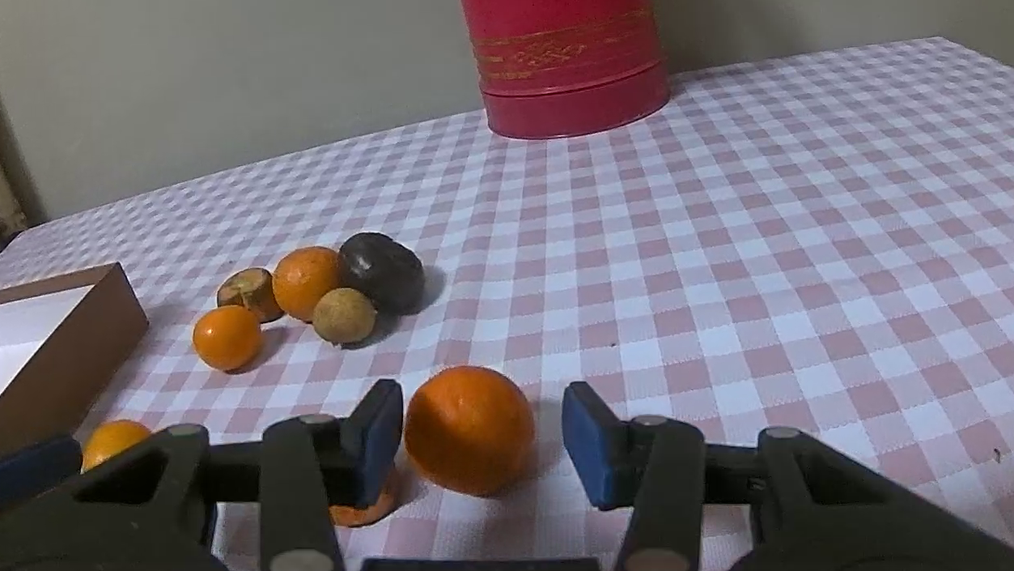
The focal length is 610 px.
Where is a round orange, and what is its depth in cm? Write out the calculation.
Pixel: (466, 434)
Edges: (454, 490), (485, 369)
Apparent size = sqrt((485 - 454)**2 + (490 - 369)**2) = 125 px
Actual size ~ 3.5 cm
Depth = focal length * actual size / apparent size = 610 * 3.5 / 125 = 17.1 cm
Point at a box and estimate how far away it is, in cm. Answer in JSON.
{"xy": [48, 346], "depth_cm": 24.0}
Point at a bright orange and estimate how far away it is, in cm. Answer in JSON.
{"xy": [228, 335], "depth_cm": 25.6}
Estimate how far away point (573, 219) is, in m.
0.315
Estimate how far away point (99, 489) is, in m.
0.069
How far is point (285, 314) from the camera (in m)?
0.300
